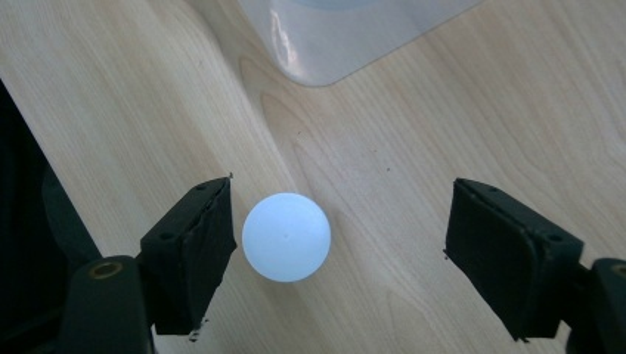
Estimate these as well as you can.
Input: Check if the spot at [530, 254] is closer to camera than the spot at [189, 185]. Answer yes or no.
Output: yes
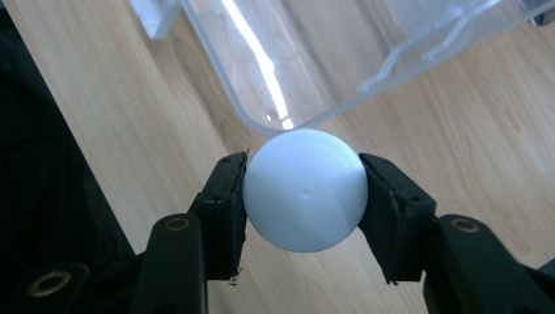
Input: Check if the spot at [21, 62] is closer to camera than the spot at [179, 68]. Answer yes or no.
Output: no
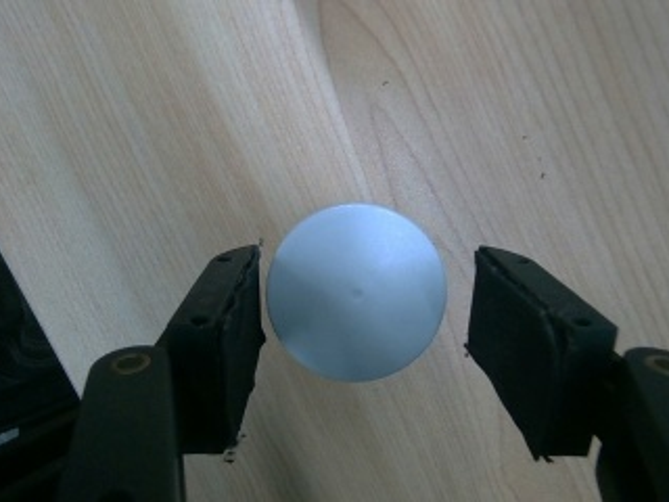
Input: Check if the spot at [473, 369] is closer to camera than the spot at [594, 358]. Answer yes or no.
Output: no
